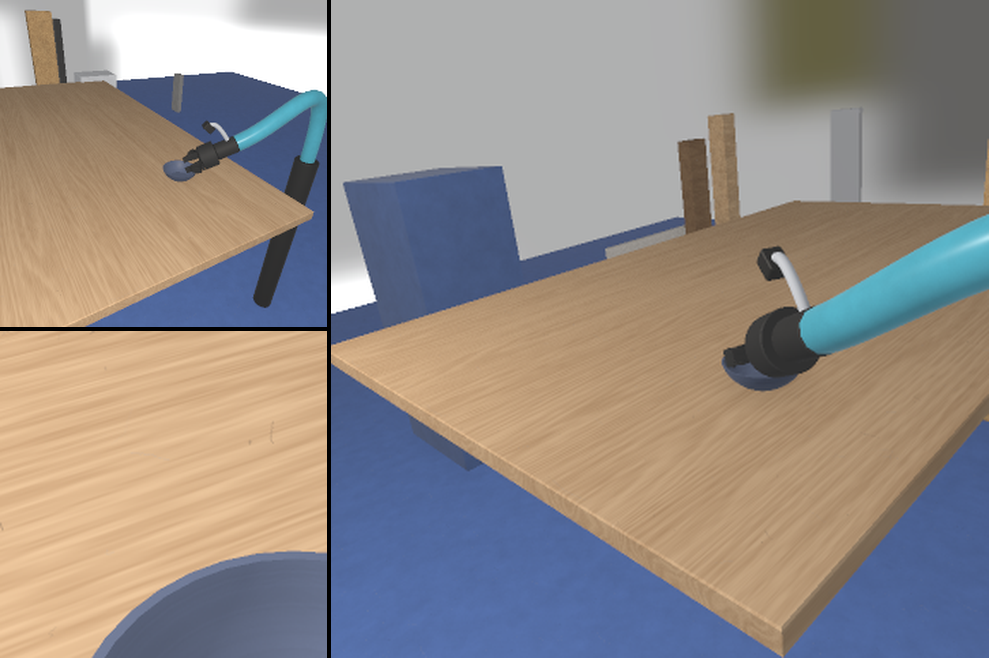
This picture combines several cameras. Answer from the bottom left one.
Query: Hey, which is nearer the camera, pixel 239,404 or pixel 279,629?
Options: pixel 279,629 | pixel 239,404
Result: pixel 279,629
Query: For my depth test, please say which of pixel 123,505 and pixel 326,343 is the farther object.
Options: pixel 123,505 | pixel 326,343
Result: pixel 326,343
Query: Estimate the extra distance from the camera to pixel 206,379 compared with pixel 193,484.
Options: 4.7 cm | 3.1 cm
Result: 4.7 cm
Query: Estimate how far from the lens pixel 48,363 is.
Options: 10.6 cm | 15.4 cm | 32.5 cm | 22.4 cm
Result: 32.5 cm
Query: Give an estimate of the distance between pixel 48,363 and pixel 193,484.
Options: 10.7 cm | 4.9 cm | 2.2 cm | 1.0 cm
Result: 10.7 cm
